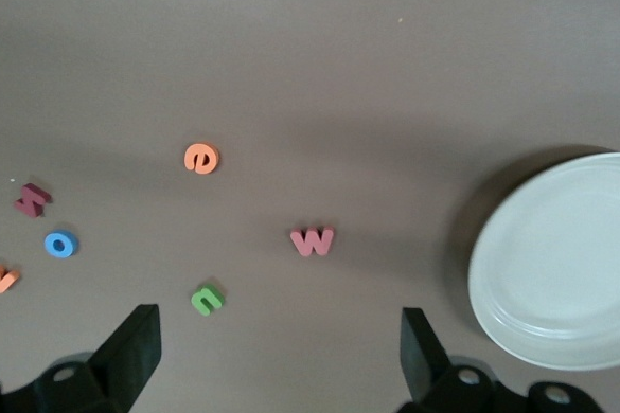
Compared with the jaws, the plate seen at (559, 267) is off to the right.
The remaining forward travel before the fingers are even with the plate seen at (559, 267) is 18 cm.
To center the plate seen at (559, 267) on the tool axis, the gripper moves 22 cm to the right and 5 cm down.
